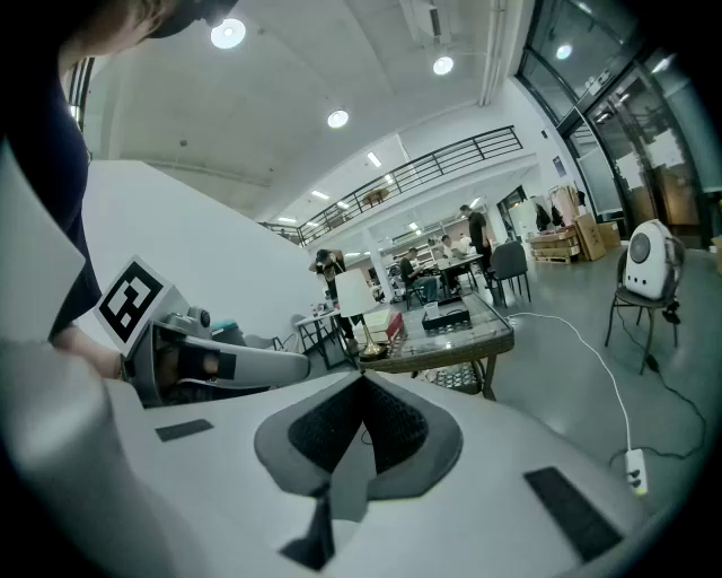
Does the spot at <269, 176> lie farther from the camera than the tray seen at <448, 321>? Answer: yes
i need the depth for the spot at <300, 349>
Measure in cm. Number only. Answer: 271.7
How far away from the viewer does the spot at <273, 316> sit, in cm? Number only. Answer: 260.0
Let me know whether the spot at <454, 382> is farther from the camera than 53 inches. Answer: no
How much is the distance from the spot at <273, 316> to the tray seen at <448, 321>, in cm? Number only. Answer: 265.8
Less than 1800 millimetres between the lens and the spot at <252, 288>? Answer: no
